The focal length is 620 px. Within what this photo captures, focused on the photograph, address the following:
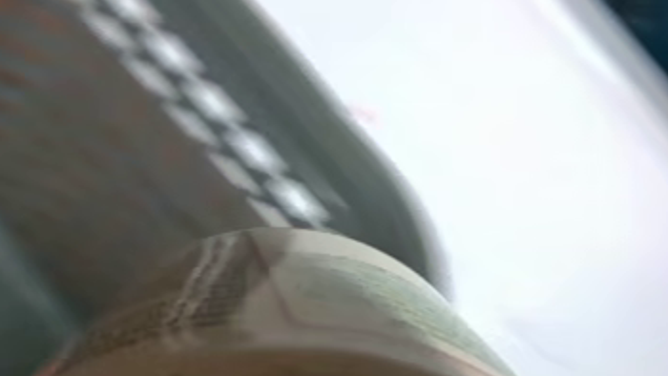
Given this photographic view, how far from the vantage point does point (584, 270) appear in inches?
24.21

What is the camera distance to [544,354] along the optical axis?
0.661m

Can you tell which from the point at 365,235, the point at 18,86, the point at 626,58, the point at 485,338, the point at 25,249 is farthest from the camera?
the point at 485,338

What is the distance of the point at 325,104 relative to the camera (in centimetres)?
33.3

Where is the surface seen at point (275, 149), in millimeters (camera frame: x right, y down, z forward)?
(-32, -20, 334)

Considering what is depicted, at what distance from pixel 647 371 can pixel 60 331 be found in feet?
1.827

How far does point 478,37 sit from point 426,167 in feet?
0.425

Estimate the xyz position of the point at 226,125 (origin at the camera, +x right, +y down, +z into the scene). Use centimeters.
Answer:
(-6.0, -3.4, 34.0)

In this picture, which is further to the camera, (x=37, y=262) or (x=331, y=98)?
(x=37, y=262)

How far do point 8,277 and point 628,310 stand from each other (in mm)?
554

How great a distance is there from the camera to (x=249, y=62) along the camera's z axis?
32.6cm

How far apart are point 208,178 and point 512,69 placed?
0.327 m

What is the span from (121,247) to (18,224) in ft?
0.284

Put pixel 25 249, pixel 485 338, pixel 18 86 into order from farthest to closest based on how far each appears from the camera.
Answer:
pixel 485 338
pixel 25 249
pixel 18 86

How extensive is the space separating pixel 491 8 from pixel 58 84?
36.7 cm

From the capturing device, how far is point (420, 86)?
0.599 meters

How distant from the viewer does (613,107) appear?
0.557 meters

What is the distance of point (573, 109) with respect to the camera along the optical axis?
0.566m

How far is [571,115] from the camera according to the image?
0.569m

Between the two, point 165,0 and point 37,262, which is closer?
point 165,0

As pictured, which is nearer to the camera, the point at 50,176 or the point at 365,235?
the point at 365,235

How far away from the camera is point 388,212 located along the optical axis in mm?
323

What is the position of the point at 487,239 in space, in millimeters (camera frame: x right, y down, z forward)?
(151, 53, 634)
